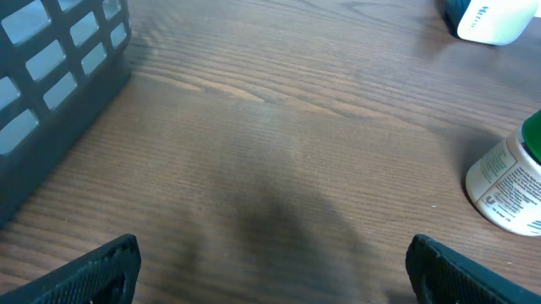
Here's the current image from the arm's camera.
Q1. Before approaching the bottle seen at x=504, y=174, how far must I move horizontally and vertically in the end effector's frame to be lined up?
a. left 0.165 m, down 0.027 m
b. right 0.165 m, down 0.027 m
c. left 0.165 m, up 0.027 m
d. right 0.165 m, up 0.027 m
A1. b

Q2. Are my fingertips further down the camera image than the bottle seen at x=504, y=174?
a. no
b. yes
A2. b

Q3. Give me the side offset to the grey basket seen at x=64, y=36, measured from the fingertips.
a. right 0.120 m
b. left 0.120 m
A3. b

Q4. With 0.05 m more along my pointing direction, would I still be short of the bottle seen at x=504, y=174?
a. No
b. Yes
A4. b

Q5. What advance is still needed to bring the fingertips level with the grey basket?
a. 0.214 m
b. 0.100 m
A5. b

